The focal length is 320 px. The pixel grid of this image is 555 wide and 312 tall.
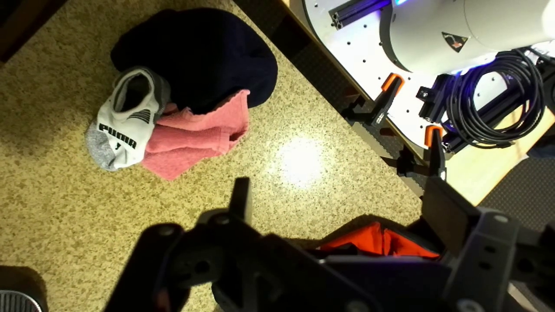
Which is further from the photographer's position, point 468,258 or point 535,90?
point 535,90

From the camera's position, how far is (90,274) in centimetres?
49.9

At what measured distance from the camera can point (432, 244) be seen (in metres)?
0.525

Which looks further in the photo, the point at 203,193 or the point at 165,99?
the point at 203,193

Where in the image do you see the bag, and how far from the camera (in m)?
[364, 239], 0.533 m

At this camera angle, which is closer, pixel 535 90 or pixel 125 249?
pixel 125 249

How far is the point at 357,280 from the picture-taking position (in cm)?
8.8

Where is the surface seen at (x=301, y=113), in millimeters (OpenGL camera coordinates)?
(37, 71, -525)

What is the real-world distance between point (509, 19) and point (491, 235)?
339 millimetres

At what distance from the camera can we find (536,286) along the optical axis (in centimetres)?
11.4

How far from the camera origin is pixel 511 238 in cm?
10.3

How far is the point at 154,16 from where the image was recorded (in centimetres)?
45.1

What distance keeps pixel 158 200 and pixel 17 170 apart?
199 millimetres

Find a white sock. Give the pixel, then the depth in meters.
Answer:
[125,123], 0.407 meters

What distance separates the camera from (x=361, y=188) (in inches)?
22.25

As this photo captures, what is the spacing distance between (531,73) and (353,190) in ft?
1.184

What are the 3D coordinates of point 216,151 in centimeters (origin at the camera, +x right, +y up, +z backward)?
(-9.7, 0.7, -48.5)

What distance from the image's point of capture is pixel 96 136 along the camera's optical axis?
463mm
